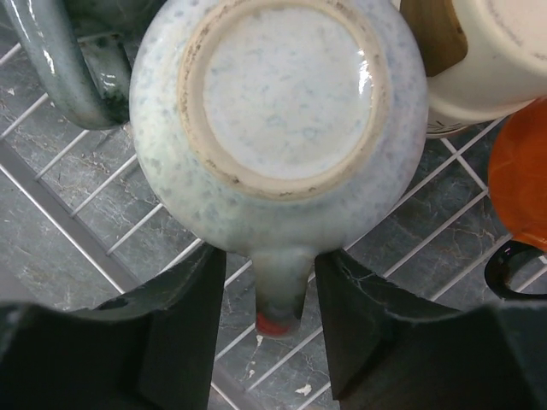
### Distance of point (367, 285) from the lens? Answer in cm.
8.9 centimeters

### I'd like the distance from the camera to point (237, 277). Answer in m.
0.220 meters

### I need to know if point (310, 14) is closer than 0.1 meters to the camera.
yes

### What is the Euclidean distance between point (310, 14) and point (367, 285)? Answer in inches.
2.7 inches

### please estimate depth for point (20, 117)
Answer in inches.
8.3 inches

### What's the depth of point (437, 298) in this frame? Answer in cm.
22.3 centimeters

